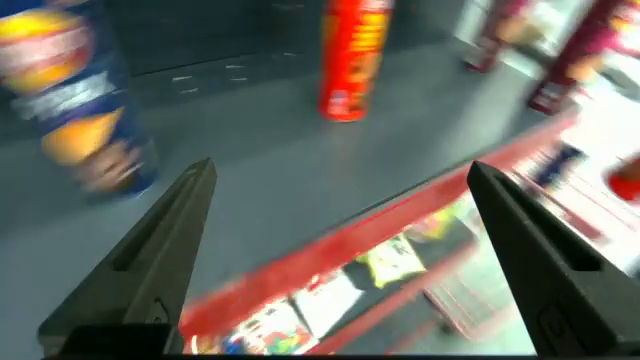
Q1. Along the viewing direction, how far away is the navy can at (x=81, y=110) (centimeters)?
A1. 26 cm

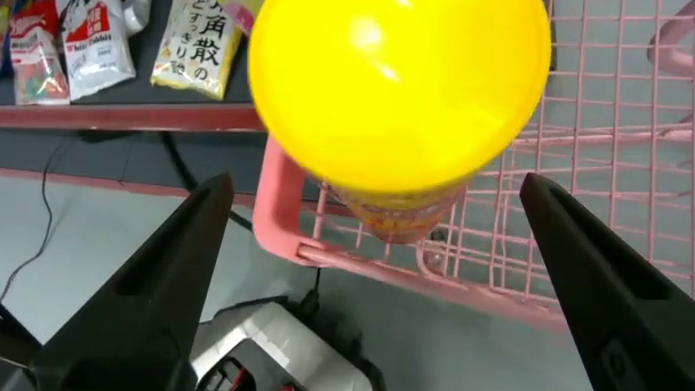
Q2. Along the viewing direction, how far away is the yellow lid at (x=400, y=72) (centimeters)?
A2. 8 cm

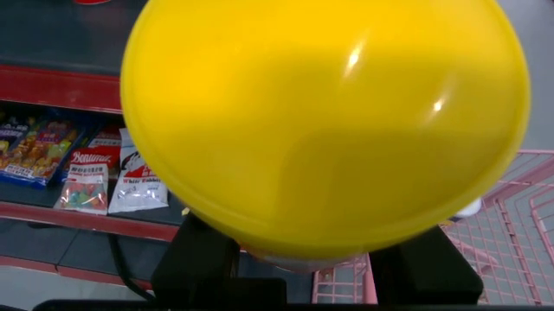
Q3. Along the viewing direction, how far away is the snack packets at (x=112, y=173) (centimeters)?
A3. 69 cm

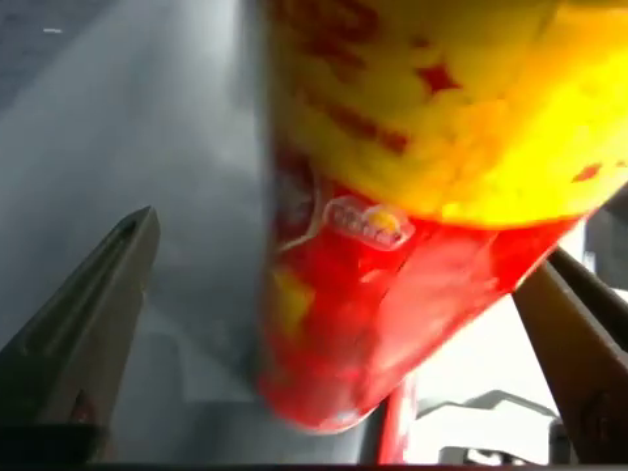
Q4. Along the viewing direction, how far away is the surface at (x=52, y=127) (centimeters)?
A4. 28 cm

